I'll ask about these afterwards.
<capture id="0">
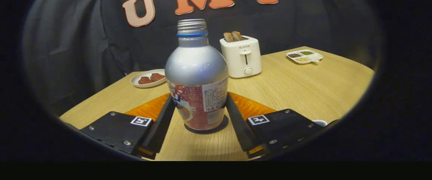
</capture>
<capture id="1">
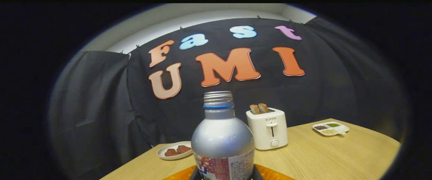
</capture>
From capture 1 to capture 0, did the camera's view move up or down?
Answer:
down
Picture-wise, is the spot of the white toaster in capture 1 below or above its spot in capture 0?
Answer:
below
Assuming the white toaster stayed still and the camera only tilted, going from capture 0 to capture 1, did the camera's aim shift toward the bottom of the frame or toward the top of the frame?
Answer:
toward the top of the frame
